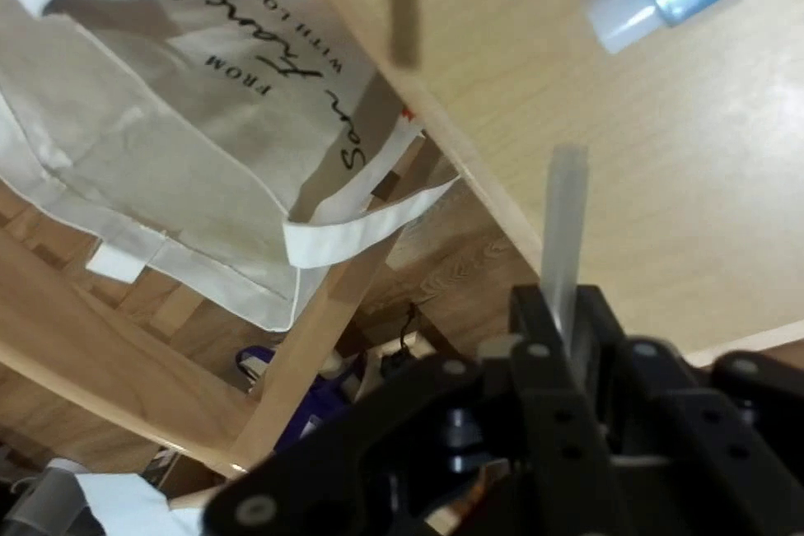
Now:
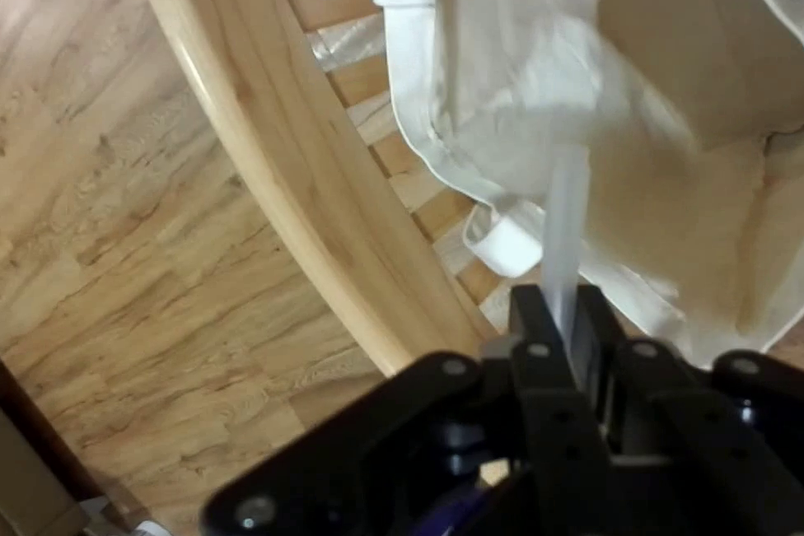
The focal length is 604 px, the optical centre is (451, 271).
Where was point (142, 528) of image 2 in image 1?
[51, 465]
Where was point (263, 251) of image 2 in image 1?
hidden
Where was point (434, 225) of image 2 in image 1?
[63, 251]
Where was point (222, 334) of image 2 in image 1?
hidden
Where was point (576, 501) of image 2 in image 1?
on the gripper
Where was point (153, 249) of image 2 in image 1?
out of view
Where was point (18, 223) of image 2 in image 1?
out of view
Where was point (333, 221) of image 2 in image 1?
out of view
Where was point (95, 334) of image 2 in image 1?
out of view
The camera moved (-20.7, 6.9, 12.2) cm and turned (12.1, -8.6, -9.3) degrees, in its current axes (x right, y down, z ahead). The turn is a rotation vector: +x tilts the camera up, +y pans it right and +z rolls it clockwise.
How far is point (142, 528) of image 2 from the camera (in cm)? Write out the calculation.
Same point in image 1: (51, 465)
Lens distortion: small
With the camera's turn undone = (51, 465) rotated by (-12.1, 8.6, 9.3) degrees = (110, 530)
Parallax in x = 110 - 142 = -32 px
Pixels from centre = 110 - 451 = -341 px
Depth = (focal length * move right - pixels from centre * move ahead) / parallax = (604 * (-20.7) - (-341) * 12.2) / (-32) = (-12502.8 - (-4160.2)) / (-32) = -8342.6 / (-32) = 260.7 cm
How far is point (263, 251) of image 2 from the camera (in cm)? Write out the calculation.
Same point in image 1: hidden, so can't triangulate
Depth by eye ≈ 162.8 cm
